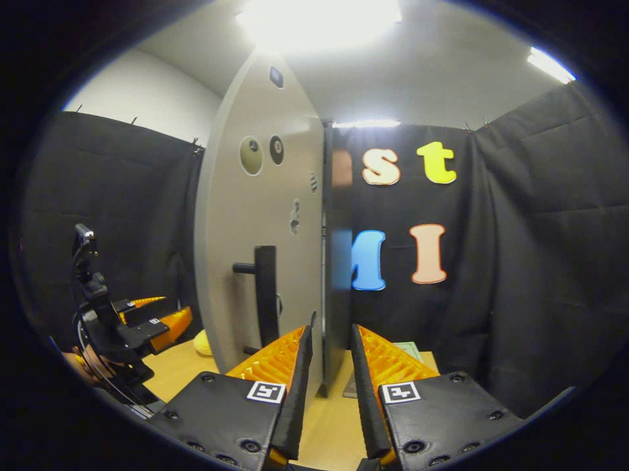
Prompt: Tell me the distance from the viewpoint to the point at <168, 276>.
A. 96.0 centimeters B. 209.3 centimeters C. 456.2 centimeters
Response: A.

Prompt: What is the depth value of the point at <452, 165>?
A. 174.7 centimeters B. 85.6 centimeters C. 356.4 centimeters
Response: B.

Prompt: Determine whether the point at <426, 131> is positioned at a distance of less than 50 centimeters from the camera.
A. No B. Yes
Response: A.

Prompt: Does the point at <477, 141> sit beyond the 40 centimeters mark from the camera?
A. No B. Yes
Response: B.

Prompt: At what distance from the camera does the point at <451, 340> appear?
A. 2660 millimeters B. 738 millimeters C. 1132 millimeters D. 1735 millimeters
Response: B.

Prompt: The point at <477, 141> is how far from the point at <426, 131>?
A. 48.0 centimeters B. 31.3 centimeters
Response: B.

